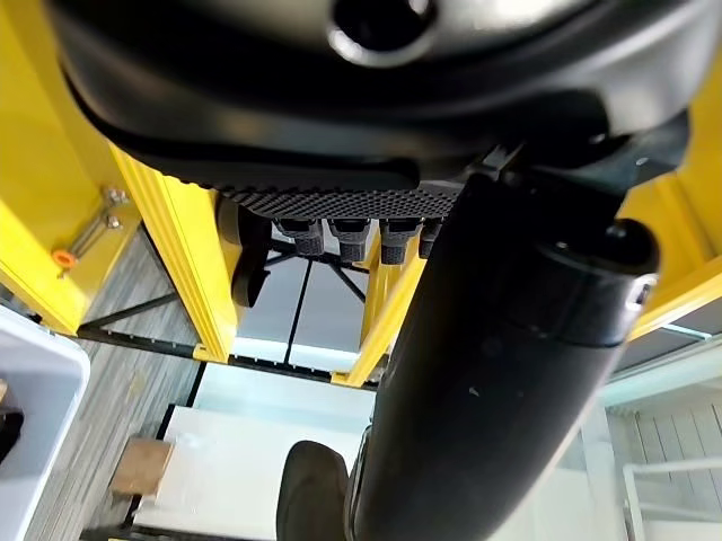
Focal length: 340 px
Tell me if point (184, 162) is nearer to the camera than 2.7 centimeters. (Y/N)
N
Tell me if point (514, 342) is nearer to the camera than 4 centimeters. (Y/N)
N
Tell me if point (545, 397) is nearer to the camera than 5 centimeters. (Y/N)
N
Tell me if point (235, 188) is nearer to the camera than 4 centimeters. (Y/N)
N
